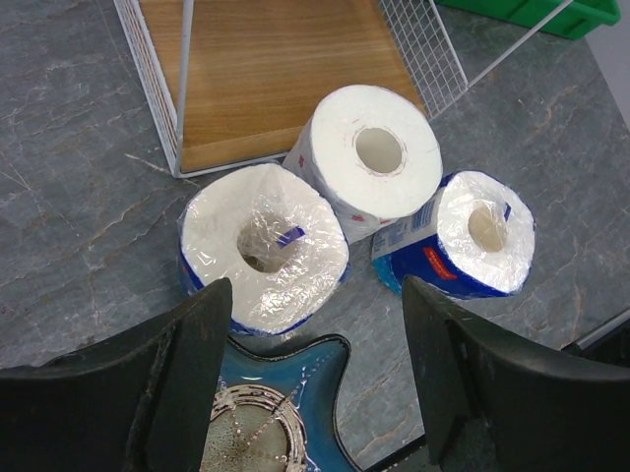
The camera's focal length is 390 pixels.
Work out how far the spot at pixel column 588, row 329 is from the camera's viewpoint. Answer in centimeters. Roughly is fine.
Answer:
roughly 49 cm
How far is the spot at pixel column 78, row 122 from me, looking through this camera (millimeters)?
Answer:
roughly 327 mm
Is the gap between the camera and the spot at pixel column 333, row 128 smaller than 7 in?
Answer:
nope
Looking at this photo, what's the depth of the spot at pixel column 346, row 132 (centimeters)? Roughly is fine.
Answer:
roughly 28 cm
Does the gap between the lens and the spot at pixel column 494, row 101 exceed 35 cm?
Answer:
yep
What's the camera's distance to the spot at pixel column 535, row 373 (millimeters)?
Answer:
roughly 60 mm
